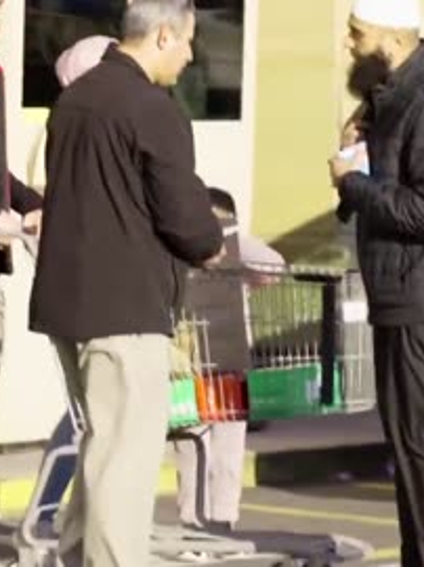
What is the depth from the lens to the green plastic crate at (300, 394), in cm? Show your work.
Edge pixels: (248, 396), (342, 385)
Actual size across the view ≈ 29.7 cm
Size in the image = √((342 - 248)² + (396 - 385)²) = 95 px
Focal length ≈ 4700 px
Depth = focal length × actual size / size in the image = 4700 × 29.7 / 95 = 1469.4 cm
